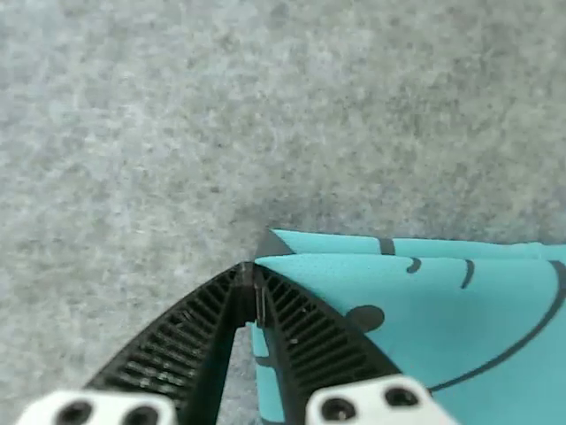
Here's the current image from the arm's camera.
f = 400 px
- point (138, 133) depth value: 12.1 centimetres
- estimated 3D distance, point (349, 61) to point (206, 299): 7.9 centimetres
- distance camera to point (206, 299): 10.9 centimetres
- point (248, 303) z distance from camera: 11.8 centimetres
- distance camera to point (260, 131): 12.1 centimetres
